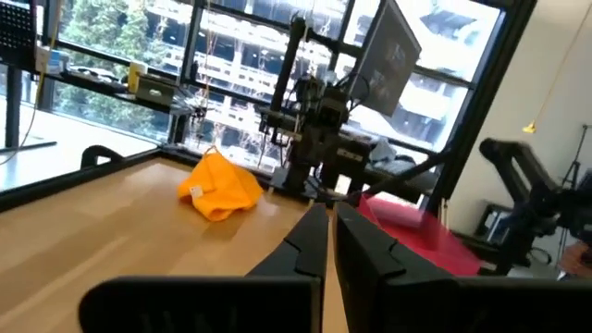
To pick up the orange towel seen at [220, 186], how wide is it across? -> Approximately 13.1 centimetres.
